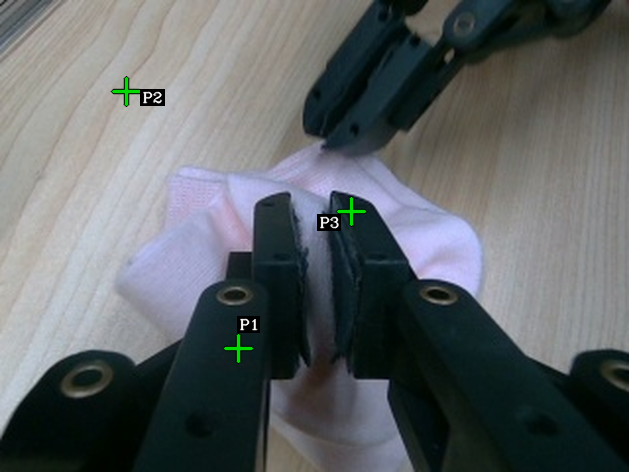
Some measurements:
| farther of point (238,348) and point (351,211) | Point (351,211). |
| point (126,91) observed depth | 165 millimetres. |
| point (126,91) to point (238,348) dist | 144 millimetres. |
